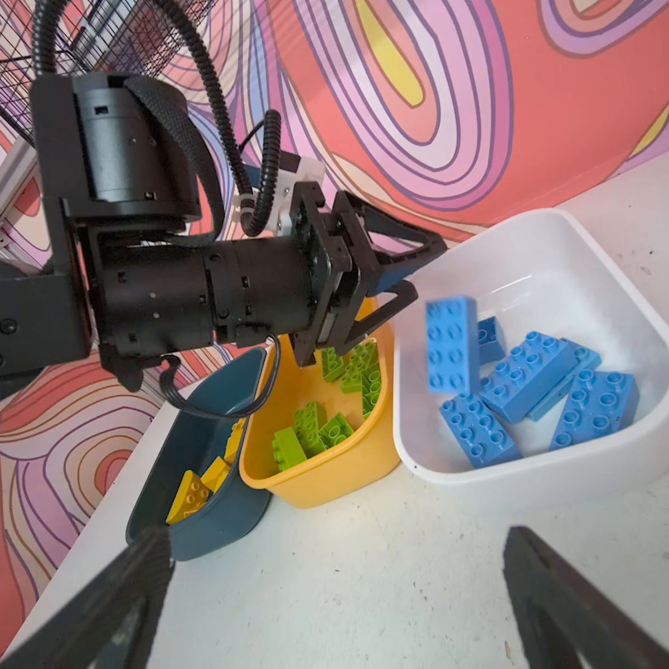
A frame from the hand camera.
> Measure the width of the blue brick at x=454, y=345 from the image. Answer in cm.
4.0 centimetres
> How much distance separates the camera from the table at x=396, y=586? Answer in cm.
25.8 centimetres
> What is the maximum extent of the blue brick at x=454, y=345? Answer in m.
0.072 metres
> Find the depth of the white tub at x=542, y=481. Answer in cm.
20.2 centimetres
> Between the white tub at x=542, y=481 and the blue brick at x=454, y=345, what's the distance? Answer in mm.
114 millimetres
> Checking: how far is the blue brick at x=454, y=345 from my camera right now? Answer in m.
0.293 metres
